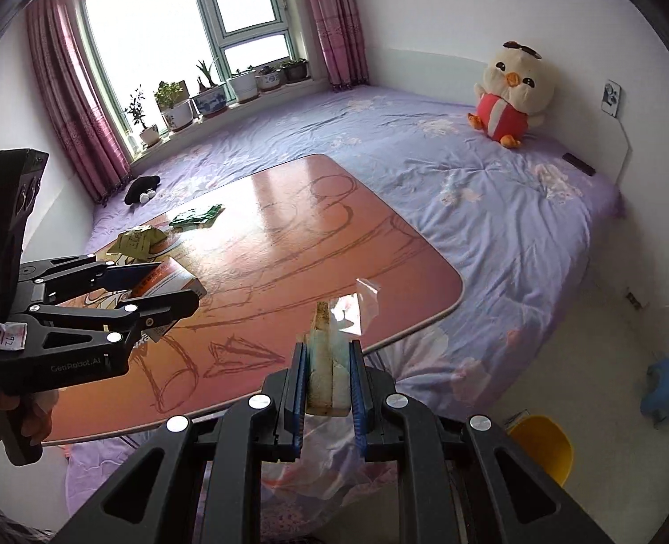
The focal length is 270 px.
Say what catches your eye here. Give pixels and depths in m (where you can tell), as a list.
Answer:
- clear-wrapped snack (327, 366)
- chick plush (509, 104): 0.775 m

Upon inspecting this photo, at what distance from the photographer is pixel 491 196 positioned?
698 mm

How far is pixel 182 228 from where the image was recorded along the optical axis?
14.18 inches

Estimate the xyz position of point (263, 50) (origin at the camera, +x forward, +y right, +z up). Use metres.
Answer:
(1.474, -0.515, 1.636)

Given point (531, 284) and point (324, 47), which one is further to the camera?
point (324, 47)

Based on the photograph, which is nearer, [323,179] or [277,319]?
[277,319]

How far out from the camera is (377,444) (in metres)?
0.060

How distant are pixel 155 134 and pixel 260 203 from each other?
1.680 metres

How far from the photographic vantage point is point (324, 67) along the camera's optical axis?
1614 mm

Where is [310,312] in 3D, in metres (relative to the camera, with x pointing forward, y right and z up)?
(0.219, -0.020, -0.032)

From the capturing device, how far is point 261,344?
0.667 ft

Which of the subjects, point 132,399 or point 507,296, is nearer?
point 132,399

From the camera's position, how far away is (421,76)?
131.5 centimetres

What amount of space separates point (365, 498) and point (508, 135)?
4.131 ft

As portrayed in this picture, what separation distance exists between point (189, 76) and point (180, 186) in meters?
0.948

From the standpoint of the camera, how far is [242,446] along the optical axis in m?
0.054

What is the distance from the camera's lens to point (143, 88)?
1.139 metres

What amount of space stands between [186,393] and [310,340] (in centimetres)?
14.1
